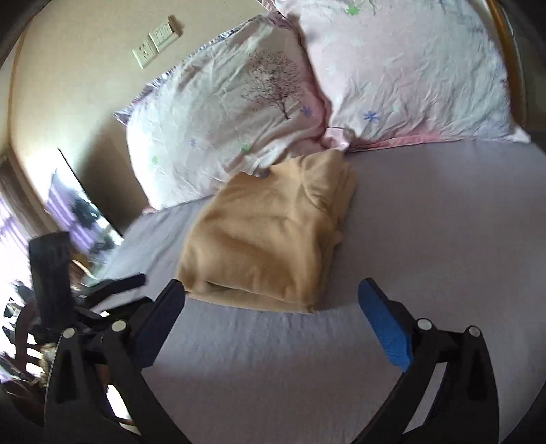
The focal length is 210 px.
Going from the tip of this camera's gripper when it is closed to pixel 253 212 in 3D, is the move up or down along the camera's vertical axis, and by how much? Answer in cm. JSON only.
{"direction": "up", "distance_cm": 5.0}

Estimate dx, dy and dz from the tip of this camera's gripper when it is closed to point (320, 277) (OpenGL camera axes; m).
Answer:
(0.041, -0.012, -0.048)

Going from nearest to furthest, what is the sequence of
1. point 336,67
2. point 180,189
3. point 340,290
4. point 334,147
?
point 340,290, point 336,67, point 334,147, point 180,189

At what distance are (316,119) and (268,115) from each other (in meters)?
0.09

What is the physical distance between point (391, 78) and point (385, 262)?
281mm

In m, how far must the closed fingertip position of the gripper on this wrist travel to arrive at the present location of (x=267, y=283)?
0.06

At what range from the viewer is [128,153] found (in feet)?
2.10

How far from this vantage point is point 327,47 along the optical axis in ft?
0.85

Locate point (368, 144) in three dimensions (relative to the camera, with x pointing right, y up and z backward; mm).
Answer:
(181, 148, -346)

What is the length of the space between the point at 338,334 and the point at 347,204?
16.2 centimetres

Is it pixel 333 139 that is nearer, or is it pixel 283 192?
pixel 283 192

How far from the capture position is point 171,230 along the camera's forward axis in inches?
16.88

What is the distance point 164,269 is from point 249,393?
26.1 cm

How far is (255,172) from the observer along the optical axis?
41.3 cm

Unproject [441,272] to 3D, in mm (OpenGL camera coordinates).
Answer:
(161, -47, -148)

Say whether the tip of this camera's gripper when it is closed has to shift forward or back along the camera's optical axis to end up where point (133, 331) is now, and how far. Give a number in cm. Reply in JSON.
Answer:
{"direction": "back", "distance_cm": 6.8}

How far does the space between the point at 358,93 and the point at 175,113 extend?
35.5 cm

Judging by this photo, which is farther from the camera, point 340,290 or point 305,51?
point 305,51

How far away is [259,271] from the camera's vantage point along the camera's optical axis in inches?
7.76

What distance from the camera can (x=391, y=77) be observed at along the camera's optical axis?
230 millimetres

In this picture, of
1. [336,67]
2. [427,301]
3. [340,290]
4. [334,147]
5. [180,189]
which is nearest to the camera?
[427,301]

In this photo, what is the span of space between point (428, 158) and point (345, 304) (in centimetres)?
28.2

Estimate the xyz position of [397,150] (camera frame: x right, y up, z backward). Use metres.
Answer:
(0.230, 0.133, -0.321)

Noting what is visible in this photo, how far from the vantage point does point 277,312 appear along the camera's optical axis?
0.20 metres

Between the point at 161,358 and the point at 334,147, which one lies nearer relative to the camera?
the point at 161,358

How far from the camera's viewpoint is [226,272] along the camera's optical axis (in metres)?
0.22

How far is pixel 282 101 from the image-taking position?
0.34 m
